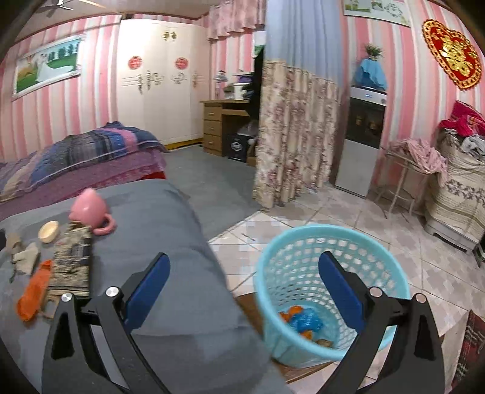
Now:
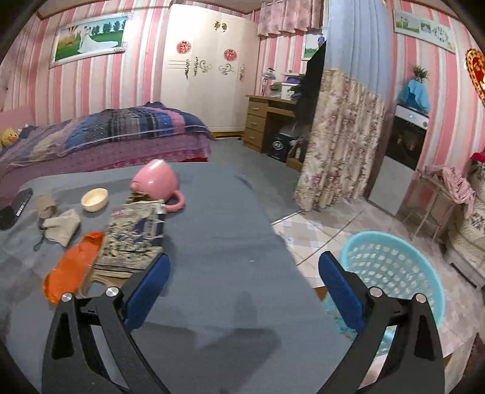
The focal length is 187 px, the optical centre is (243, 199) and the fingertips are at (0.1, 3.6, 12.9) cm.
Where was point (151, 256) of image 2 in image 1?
[80, 274]
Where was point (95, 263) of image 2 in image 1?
[48, 286]
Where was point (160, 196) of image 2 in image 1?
[92, 221]
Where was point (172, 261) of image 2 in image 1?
[100, 277]
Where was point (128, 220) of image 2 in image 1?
[66, 247]
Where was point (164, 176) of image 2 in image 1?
[94, 203]
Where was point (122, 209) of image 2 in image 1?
[62, 238]
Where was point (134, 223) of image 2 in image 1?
[70, 248]
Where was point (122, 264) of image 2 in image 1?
[62, 283]
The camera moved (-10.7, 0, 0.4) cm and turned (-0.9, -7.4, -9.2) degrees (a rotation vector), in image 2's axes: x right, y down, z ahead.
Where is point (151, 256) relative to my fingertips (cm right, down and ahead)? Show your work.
Same point in image 1: (80, 274)
Lens distortion: too large to triangulate
Estimated depth ≈ 19.0 cm
Right of the camera ≈ -10.5 cm
Down from the camera ≈ 6.6 cm
From the fingertips = (right, down, depth) - fingertips = (-10.5, 6.6, 19.0) - (0.1, 3.6, 12.9) = (-10.6, 3.0, 6.1) cm
Would the fingertips close on that exact spot? no
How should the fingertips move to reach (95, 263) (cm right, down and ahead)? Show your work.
Same point in image 1: (48, 286)
Lens distortion: too large to triangulate
Estimated depth ≈ 17.2 cm
Right of the camera ≈ -18.7 cm
Down from the camera ≈ 8.2 cm
From the fingertips = (right, down, depth) - fingertips = (-18.7, 8.2, 17.2) - (0.1, 3.6, 12.9) = (-18.8, 4.6, 4.3) cm
Would the fingertips close on that exact spot? no
